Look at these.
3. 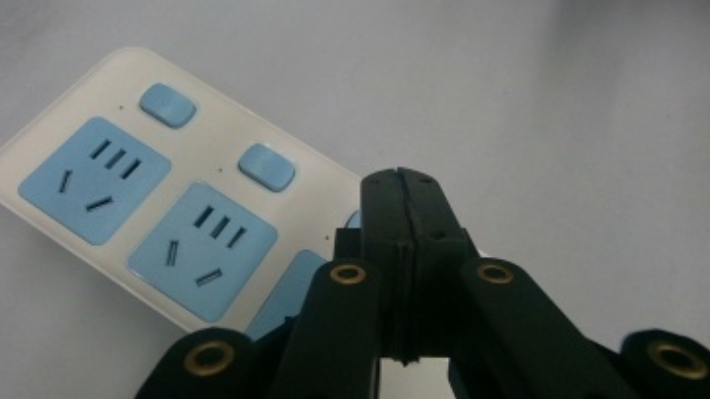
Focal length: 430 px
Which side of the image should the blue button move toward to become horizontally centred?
Right.
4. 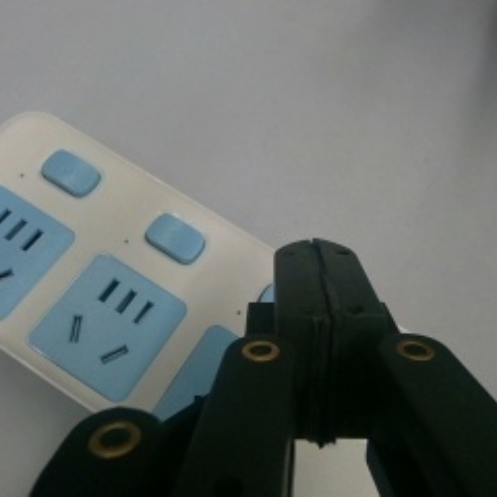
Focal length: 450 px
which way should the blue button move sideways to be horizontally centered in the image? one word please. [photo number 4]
Right.
